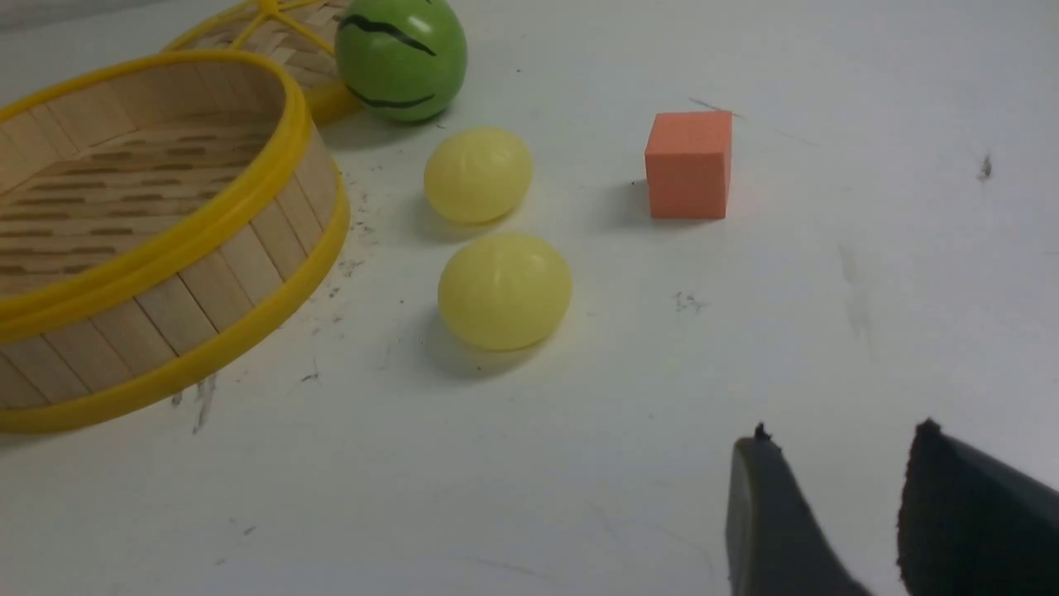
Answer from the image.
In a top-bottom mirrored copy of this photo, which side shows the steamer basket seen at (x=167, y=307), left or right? Left
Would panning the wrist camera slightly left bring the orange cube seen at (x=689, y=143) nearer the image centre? No
